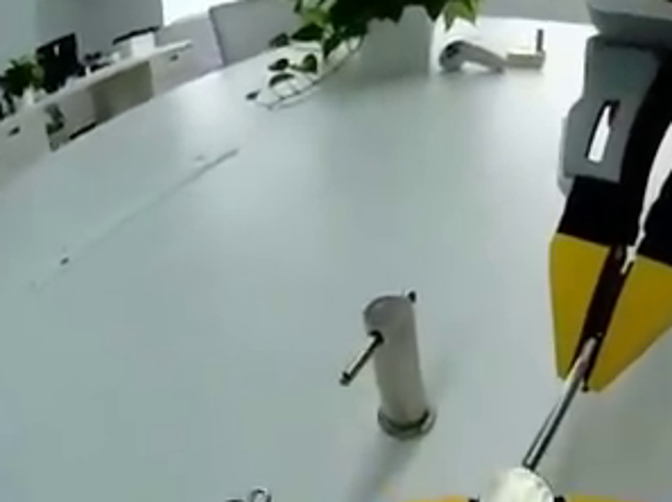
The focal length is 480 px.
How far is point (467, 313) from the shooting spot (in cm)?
26.4

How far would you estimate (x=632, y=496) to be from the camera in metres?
0.147

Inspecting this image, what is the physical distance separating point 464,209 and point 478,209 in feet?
0.035

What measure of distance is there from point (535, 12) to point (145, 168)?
7.209 feet

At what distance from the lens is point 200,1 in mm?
3607

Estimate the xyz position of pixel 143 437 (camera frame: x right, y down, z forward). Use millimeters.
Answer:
(-110, 92, 231)

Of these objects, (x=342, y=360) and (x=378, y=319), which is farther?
(x=342, y=360)

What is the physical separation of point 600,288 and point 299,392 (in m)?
0.159

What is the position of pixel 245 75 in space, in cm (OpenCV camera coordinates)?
(-24.1, -41.0, 109.6)

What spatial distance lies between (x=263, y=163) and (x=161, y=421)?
342 millimetres

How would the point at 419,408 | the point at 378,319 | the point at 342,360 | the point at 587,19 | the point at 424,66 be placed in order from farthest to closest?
the point at 587,19
the point at 424,66
the point at 342,360
the point at 419,408
the point at 378,319

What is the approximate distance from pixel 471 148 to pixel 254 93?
0.401 m

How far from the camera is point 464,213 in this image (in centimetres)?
36.1

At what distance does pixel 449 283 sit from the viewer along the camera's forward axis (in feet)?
0.950

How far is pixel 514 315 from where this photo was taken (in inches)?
10.02

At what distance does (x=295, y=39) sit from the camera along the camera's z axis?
769 mm

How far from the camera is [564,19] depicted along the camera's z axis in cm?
200.6

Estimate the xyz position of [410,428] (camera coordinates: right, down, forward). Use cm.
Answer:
(3.0, 7.8, 20.0)

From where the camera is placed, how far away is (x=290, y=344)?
0.886 ft

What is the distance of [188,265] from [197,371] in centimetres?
12.2

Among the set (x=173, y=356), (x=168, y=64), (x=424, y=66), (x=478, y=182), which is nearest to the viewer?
(x=173, y=356)

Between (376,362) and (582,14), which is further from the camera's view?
(582,14)

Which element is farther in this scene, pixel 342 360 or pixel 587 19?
pixel 587 19
